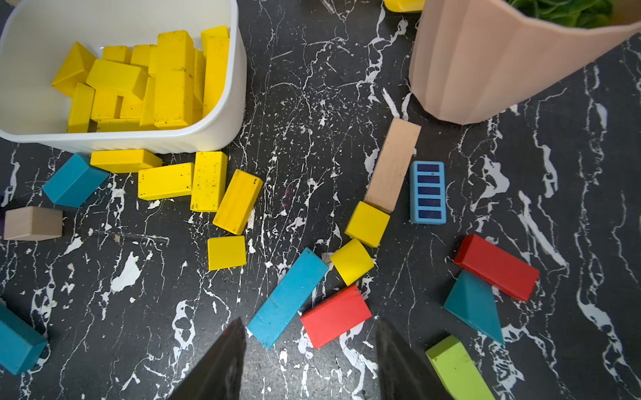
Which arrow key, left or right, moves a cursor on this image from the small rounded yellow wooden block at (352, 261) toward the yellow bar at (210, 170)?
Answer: left
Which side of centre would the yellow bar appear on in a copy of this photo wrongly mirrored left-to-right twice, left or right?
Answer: left
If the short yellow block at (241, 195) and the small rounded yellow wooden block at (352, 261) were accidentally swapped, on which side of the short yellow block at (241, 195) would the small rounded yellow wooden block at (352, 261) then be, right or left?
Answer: left
